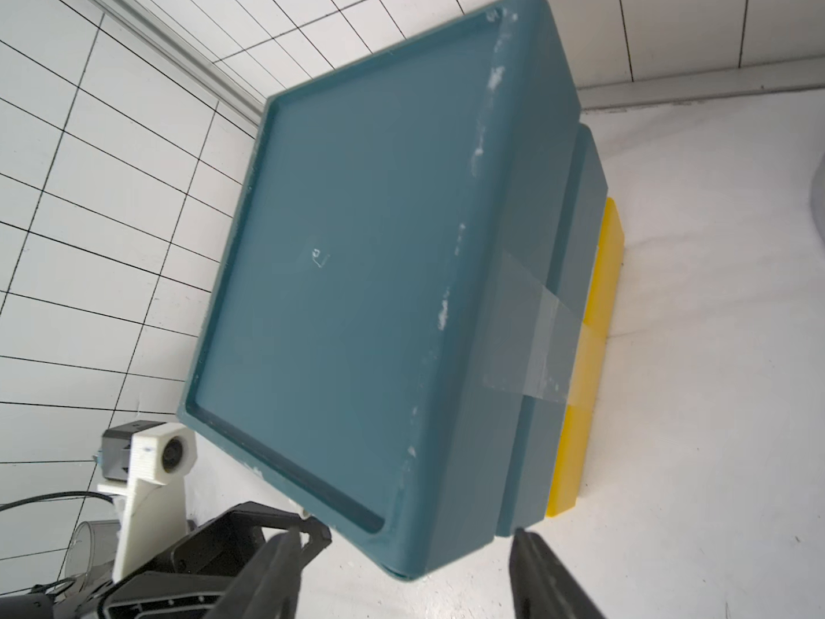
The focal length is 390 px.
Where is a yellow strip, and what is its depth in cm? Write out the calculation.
Pixel: (610, 246)
Endpoints: (560, 513), (617, 211)
Size in pixels = √((617 − 560)² + (513 − 211)²) = 307 px
Actual size ≈ 20.6 cm
Distance from the camera = focal length × actual size / size in pixels = 390 × 20.6 / 307 = 26.2 cm
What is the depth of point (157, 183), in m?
0.623
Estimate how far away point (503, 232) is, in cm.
14.7
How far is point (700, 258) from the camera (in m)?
0.289
